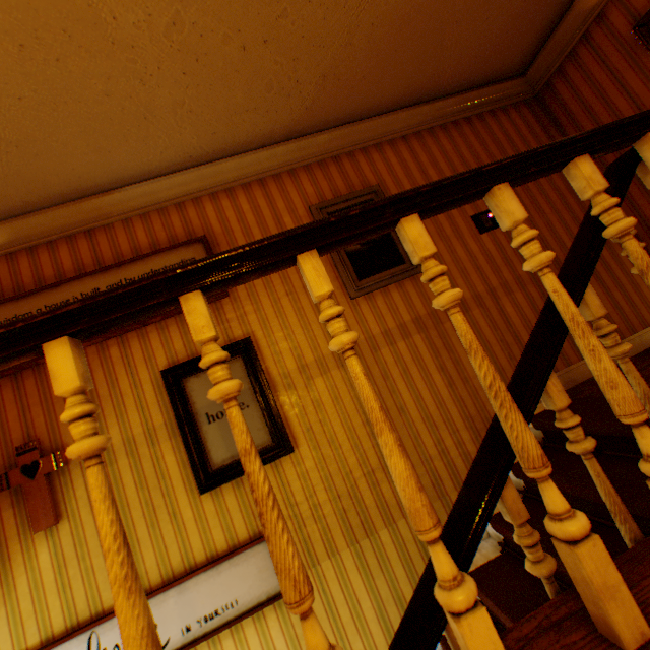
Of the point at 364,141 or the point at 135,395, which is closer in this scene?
the point at 135,395

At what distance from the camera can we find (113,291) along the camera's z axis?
0.82m

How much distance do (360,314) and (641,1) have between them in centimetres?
350

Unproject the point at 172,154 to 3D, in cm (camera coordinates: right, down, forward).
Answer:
(-133, -148, 282)

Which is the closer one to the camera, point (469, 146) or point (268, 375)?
point (268, 375)

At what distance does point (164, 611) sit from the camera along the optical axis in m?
2.24

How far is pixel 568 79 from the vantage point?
11.2 feet

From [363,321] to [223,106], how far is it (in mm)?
2094

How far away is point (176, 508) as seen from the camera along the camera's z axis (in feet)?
7.97

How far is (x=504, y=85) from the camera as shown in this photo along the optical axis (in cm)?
366

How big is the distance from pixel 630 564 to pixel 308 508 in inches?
78.2

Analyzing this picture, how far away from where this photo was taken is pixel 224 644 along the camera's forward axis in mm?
2248

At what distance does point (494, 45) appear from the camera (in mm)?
3145

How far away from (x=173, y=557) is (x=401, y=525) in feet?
5.61

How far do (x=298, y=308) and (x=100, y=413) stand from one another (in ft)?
5.82

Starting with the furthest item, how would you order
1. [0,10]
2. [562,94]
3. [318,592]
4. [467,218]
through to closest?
[562,94], [467,218], [318,592], [0,10]

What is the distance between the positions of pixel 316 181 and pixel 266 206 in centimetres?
57

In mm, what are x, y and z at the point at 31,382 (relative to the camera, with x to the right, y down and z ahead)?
(-2303, 451, 2555)

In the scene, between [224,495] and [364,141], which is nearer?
[224,495]

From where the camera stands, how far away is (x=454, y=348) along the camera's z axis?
2.94 metres

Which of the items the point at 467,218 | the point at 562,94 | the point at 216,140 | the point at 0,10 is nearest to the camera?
the point at 0,10

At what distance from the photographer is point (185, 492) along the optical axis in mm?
2459

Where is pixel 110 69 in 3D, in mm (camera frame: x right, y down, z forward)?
(-1364, -1623, 2064)
